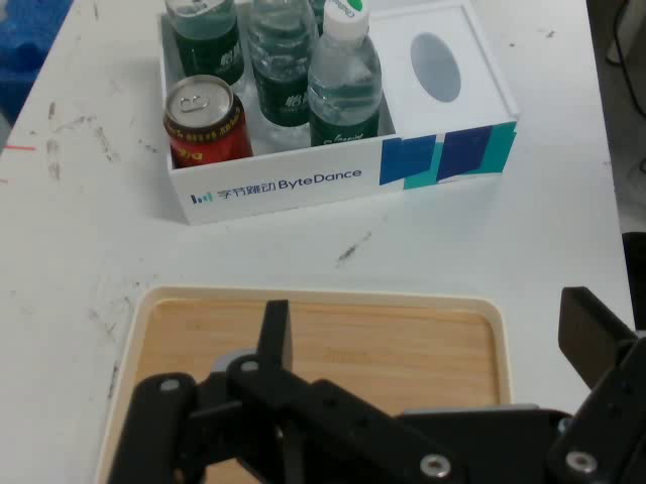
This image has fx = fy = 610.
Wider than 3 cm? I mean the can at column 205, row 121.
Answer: yes
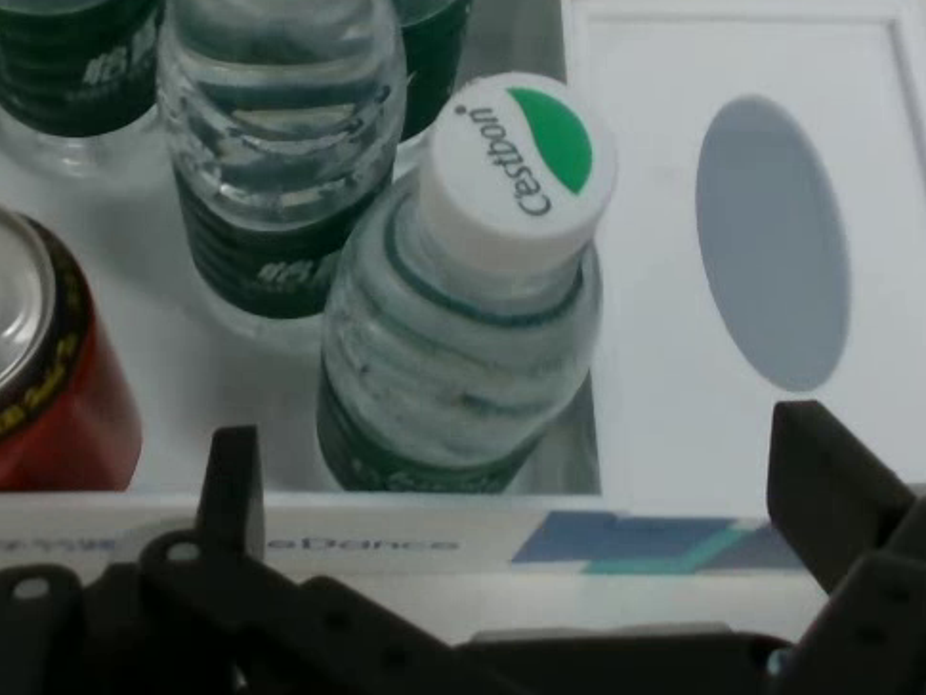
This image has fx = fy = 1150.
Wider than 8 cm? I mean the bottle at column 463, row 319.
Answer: no
